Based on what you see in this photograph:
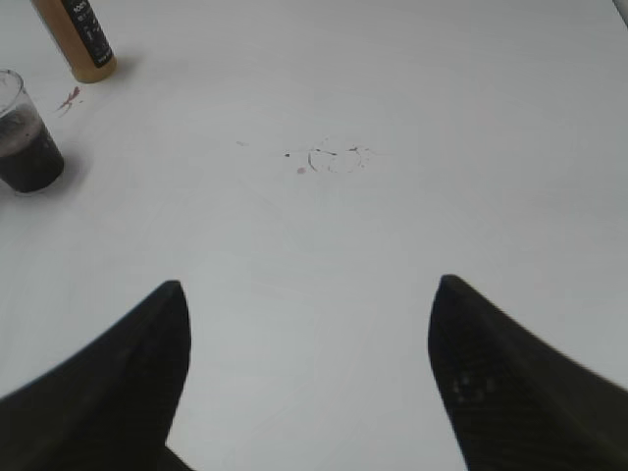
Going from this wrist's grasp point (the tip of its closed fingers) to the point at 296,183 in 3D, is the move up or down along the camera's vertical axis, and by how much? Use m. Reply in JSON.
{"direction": "up", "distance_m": 0.057}

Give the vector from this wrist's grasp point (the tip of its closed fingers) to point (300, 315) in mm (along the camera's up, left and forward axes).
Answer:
(-47, 10, 236)

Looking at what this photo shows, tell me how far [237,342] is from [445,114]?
0.288 m

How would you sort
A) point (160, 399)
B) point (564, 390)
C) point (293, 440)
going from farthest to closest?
1. point (293, 440)
2. point (160, 399)
3. point (564, 390)

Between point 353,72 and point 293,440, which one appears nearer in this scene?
point 293,440

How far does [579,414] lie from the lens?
0.217ft

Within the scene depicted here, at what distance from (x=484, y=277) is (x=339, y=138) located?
0.611 feet

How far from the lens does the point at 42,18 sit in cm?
48.1

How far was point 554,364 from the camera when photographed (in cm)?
8.1

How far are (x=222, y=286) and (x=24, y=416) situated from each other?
0.315 meters

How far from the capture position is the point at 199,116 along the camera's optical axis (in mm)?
496

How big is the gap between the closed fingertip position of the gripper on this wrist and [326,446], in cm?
21.9

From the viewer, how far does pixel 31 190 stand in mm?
454

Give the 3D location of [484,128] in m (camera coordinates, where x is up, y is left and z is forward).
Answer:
(0.083, -0.156, 0.450)

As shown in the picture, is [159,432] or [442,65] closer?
[159,432]

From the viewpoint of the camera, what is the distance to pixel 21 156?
419 millimetres

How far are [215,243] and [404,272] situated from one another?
0.157 metres

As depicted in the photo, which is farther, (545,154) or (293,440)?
(545,154)

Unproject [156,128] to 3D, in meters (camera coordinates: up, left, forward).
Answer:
(0.091, 0.162, 0.491)

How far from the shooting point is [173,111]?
0.504m

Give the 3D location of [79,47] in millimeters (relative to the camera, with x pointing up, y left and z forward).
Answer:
(178, 246, 507)

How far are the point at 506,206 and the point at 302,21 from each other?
13.26 inches

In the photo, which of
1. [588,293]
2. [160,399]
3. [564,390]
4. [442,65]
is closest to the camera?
[564,390]

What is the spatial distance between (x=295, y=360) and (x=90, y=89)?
0.391 meters

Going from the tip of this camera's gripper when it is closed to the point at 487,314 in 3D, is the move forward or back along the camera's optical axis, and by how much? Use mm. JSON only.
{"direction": "back", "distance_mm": 22}

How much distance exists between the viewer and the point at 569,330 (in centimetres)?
33.4

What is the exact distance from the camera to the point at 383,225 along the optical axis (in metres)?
0.398
